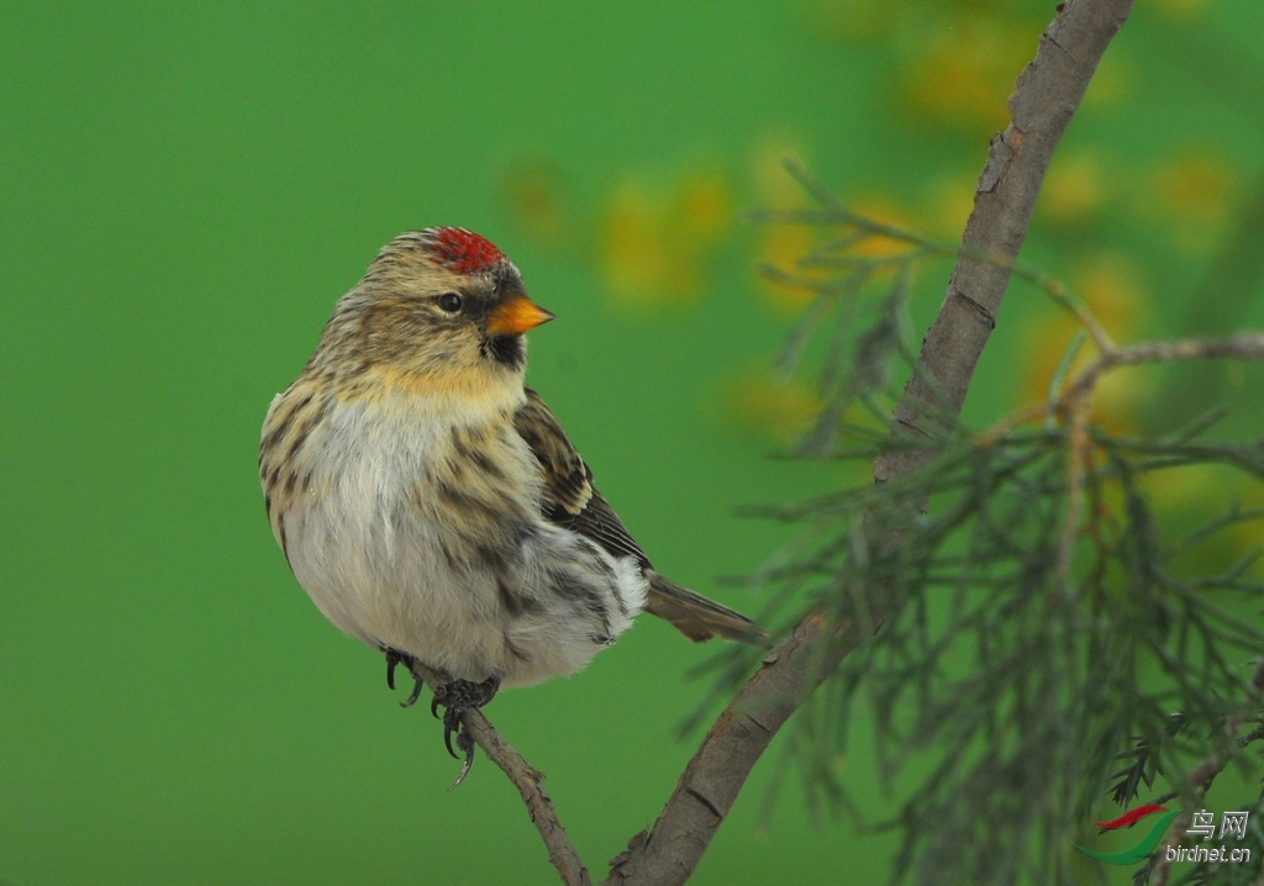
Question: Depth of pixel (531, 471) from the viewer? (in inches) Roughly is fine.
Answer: 11 inches

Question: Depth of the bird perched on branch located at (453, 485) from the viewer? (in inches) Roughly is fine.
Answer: 10 inches

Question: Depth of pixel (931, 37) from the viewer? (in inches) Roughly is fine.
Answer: 13 inches

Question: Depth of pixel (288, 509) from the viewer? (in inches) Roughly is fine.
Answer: 11 inches

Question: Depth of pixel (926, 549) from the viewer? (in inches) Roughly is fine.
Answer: 7 inches

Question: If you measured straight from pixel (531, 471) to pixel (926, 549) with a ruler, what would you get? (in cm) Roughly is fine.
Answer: 12 centimetres

